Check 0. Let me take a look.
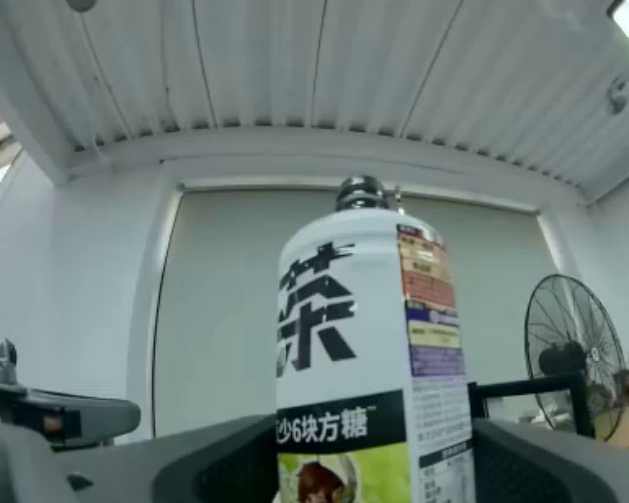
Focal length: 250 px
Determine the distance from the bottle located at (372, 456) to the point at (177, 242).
Estimated: 2.09 meters.
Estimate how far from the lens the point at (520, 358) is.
About 1.40 meters.
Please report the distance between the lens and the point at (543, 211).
Somewhere near 2.13 meters.
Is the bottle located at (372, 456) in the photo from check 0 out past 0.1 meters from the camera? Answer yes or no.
No.
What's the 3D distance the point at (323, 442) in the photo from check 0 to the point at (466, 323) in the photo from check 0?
approx 1.94 meters
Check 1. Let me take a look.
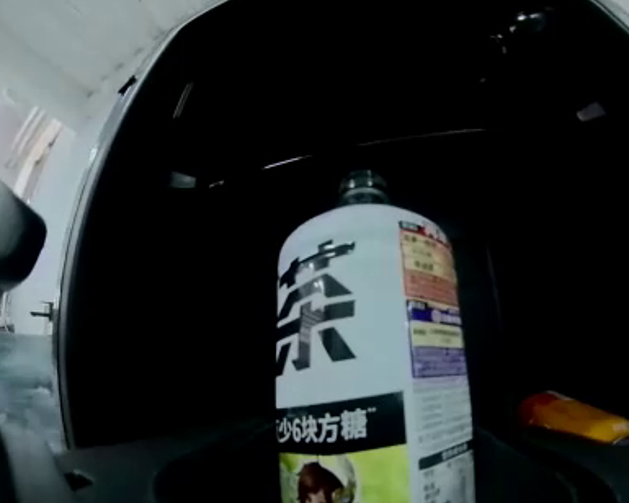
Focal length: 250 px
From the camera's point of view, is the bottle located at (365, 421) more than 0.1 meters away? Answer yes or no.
No.
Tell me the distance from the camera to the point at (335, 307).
Its depth is about 0.07 meters.
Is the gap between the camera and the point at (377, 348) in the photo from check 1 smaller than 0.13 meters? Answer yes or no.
Yes.
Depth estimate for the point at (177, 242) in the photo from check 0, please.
1.85 meters from the camera.
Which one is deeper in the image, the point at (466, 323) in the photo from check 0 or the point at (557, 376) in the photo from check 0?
The point at (466, 323) in the photo from check 0 is deeper.
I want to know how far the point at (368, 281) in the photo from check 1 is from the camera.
I'd estimate 0.07 meters.
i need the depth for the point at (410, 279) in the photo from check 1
Around 0.07 meters.
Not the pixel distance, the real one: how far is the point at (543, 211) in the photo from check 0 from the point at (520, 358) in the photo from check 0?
I'd say 1.85 meters.
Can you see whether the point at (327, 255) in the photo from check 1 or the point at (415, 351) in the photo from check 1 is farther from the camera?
The farther one is the point at (327, 255) in the photo from check 1.
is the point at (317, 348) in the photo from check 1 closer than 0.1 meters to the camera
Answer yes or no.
Yes.
